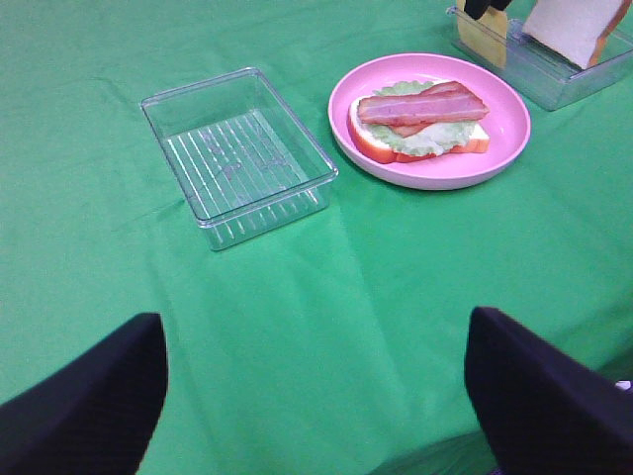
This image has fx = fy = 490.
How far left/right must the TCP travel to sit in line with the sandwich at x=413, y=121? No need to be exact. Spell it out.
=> eleven centimetres right
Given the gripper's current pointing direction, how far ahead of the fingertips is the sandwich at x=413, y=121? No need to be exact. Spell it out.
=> forty centimetres
